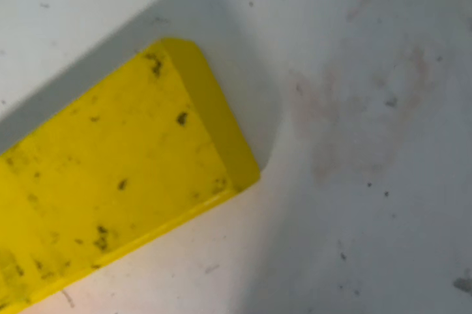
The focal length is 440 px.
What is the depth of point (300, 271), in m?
0.095
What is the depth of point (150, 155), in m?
0.082
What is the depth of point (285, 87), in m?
0.088
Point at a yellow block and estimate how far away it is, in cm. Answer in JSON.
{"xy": [143, 154], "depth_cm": 8.2}
